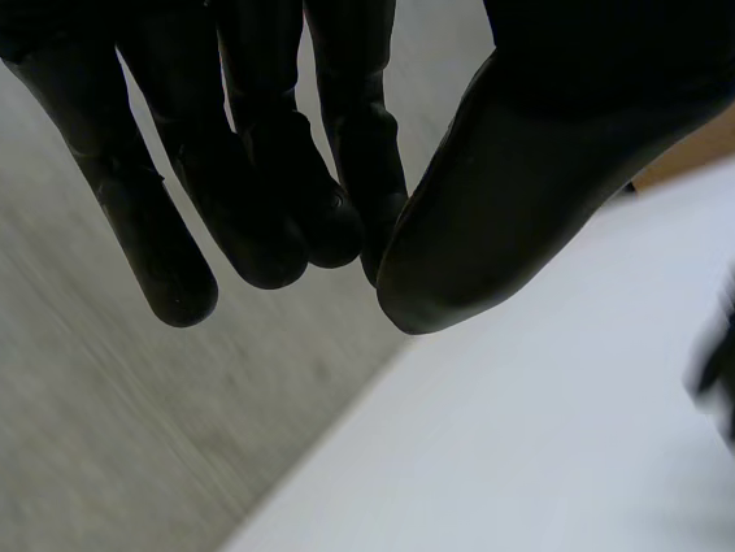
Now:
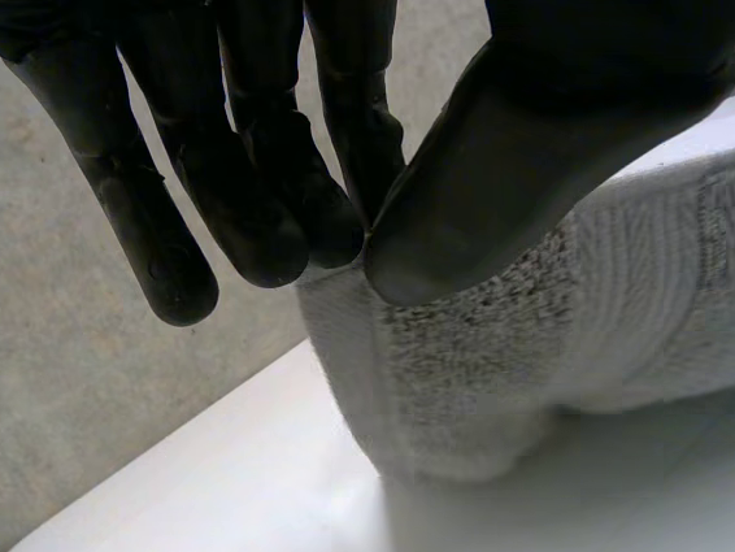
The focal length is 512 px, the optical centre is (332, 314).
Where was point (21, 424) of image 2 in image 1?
out of view
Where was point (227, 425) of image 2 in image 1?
out of view
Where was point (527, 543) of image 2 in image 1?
out of view
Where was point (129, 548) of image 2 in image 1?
out of view
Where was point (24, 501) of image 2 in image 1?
out of view
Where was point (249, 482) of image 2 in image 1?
out of view
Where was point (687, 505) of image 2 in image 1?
out of view
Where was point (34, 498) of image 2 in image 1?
out of view
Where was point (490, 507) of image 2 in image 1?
out of view
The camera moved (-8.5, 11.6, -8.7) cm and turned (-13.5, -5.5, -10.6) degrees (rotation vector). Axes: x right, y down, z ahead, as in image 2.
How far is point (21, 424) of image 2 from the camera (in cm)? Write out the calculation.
In image 1: out of view, so can't triangulate
Depth by eye ≈ 62.1 cm
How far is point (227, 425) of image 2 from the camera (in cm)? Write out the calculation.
In image 1: out of view, so can't triangulate
Depth by eye ≈ 61.8 cm
